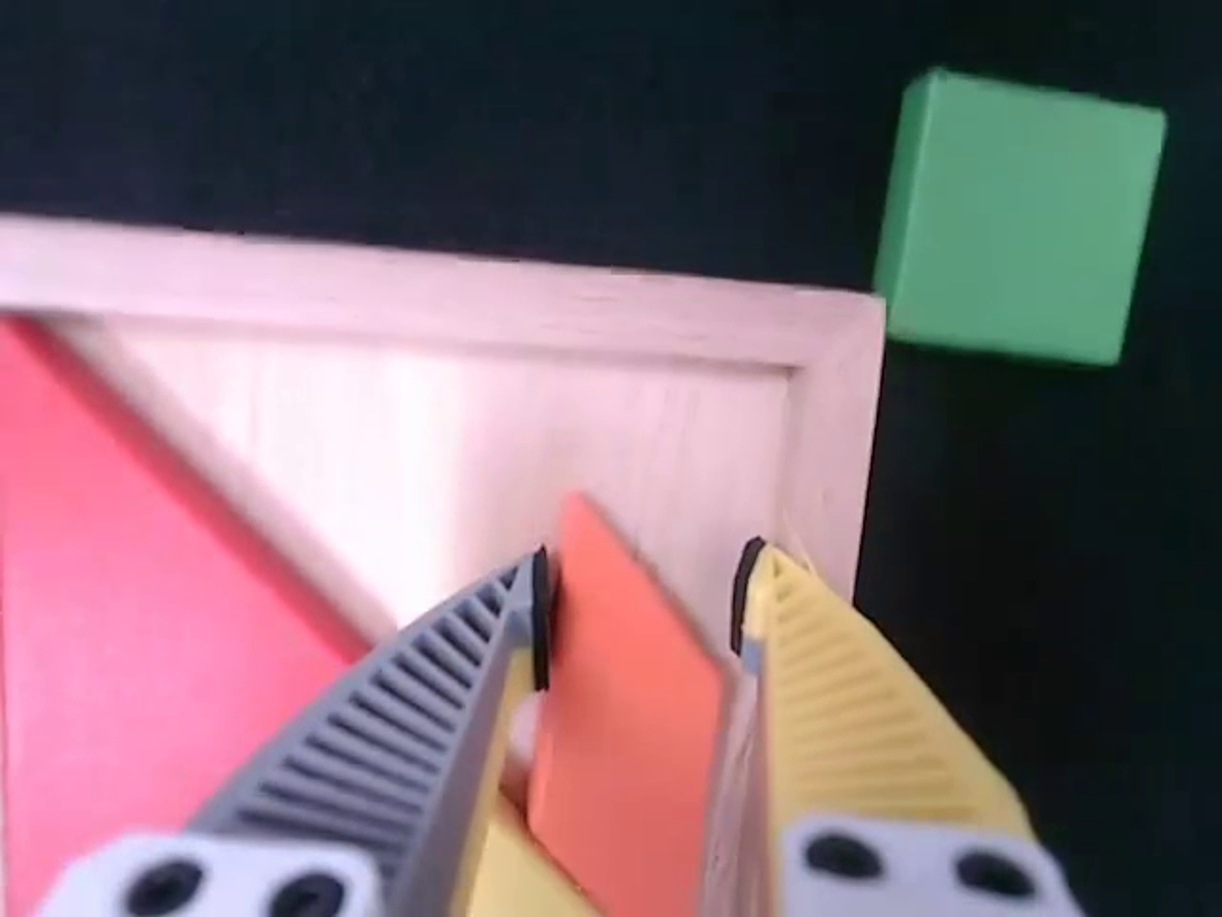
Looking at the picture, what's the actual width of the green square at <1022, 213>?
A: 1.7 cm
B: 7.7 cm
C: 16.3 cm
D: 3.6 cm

D: 3.6 cm

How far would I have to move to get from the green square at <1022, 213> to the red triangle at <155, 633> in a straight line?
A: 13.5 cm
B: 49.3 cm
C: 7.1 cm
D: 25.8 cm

A: 13.5 cm

